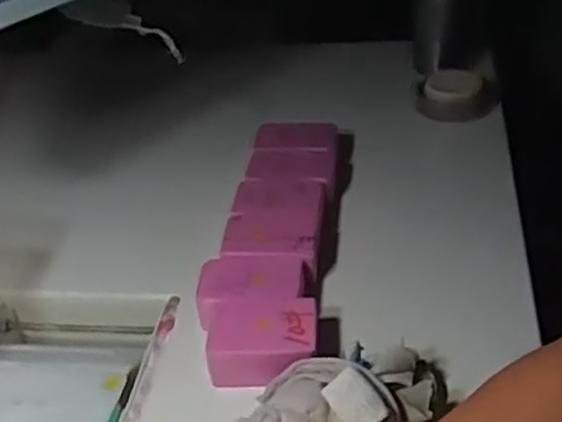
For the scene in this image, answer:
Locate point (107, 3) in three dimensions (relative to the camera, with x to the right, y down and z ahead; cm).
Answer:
(-12.1, -14.3, 54.5)

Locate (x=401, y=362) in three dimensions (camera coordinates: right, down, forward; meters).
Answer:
(0.070, 0.088, 0.437)

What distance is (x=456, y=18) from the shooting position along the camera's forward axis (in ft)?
2.556

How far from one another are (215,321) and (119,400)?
0.078 meters

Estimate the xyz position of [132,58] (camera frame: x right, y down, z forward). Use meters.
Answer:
(-0.177, -0.180, 0.923)

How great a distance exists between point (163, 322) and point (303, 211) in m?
0.132

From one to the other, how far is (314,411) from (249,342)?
83 millimetres

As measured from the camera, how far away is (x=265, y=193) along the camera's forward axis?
1.976ft

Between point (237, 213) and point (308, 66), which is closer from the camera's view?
point (237, 213)

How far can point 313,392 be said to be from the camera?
40.7cm

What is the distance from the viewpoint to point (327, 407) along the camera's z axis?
1.308 ft

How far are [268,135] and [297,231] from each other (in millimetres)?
133

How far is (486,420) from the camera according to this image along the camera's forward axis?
347 millimetres

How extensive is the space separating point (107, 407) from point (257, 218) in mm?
181

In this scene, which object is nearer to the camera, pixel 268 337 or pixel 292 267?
pixel 268 337

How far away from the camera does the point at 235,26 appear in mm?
860

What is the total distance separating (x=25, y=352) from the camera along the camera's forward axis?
52.6 cm

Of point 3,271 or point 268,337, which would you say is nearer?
point 268,337

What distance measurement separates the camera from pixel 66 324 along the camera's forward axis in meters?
0.563

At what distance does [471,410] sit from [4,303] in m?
0.372

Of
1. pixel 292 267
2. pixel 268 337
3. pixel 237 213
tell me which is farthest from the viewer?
pixel 237 213

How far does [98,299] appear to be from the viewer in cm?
56.7

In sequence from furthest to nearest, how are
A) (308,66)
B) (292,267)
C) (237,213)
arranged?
(308,66)
(237,213)
(292,267)
